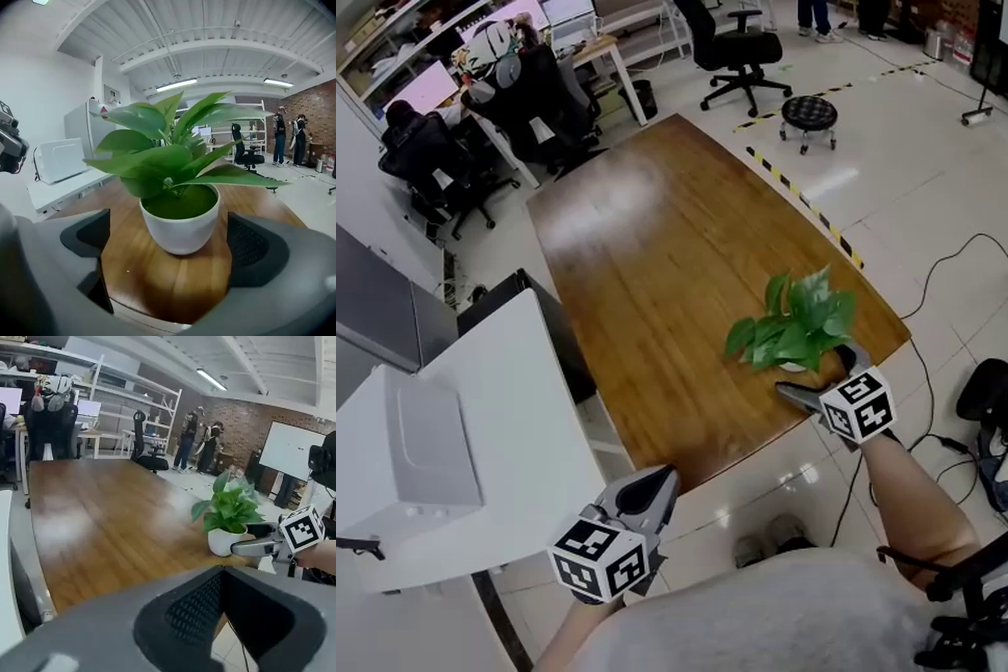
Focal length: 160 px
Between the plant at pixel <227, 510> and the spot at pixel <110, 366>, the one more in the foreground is the plant at pixel <227, 510>.
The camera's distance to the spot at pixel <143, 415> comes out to 216 cm.
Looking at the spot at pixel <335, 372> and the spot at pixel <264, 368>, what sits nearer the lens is the spot at pixel <335, 372>.
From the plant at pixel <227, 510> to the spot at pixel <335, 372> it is 346 cm.
